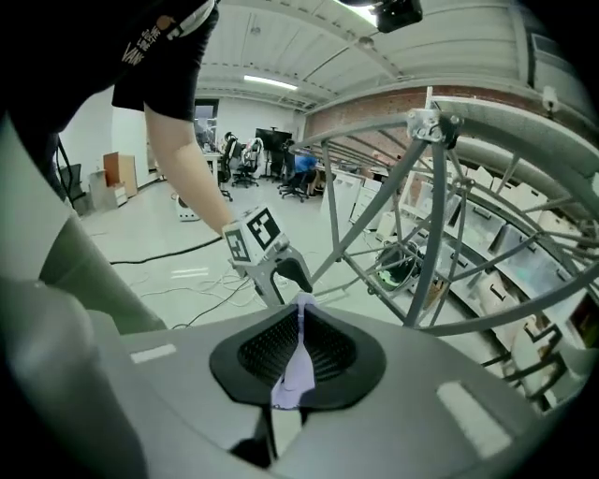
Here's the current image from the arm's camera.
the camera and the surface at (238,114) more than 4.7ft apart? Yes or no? yes
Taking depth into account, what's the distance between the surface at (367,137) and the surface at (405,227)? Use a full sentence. The 3D distance between the surface at (367,137) and the surface at (405,227) comes to 6.9ft.
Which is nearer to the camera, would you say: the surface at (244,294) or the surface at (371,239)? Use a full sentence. Of the surface at (244,294) and the surface at (371,239), the lower depth value goes to the surface at (244,294).
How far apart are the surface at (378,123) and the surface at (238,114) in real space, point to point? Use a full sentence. A straight line from the surface at (378,123) to the surface at (238,114) would be 17.7ft long.
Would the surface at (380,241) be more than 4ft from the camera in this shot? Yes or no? yes
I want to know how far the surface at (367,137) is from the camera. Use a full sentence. The camera is separated from the surface at (367,137) by 7.5ft.
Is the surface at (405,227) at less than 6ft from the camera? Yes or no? yes
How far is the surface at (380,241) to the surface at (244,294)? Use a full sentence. The straight-line distance between the surface at (380,241) and the surface at (244,294) is 5.9ft.
